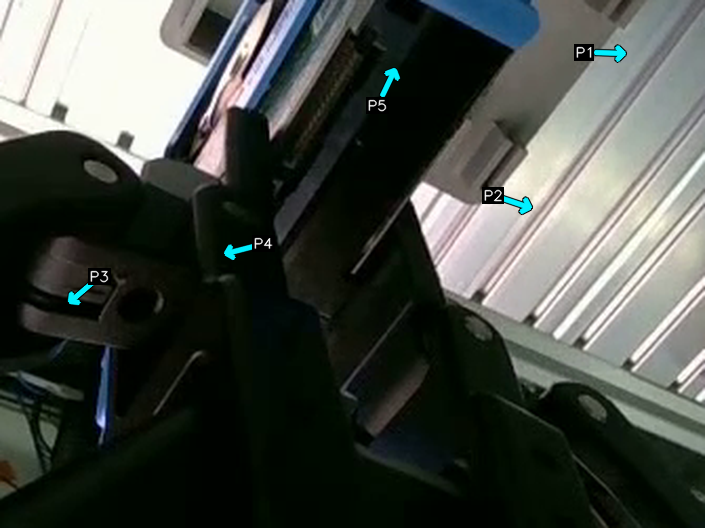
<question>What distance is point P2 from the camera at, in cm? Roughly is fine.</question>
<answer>About 51 cm</answer>
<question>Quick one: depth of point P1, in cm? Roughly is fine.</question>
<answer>About 46 cm</answer>
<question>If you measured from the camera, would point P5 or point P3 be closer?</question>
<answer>Point P3</answer>
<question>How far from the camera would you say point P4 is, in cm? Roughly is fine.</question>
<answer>About 11 cm</answer>
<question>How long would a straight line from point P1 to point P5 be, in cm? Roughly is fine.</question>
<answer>About 37 cm</answer>
